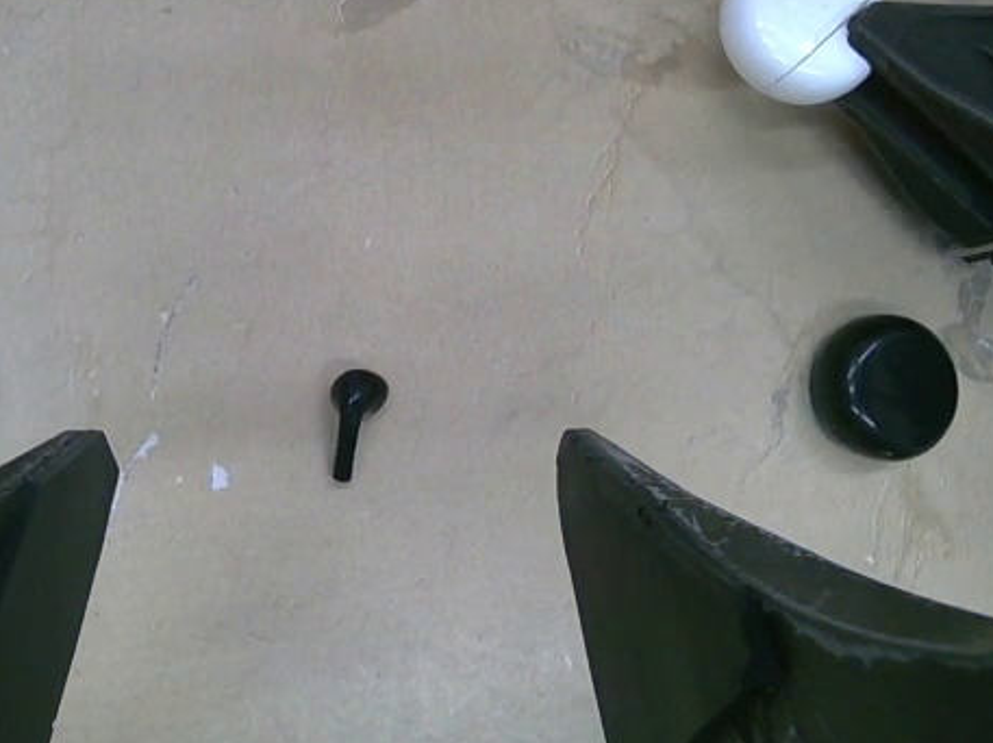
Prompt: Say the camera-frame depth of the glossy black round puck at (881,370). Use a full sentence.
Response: The estimated depth of the glossy black round puck at (881,370) from the camera is 274 millimeters.

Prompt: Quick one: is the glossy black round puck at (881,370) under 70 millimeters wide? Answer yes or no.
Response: Yes.

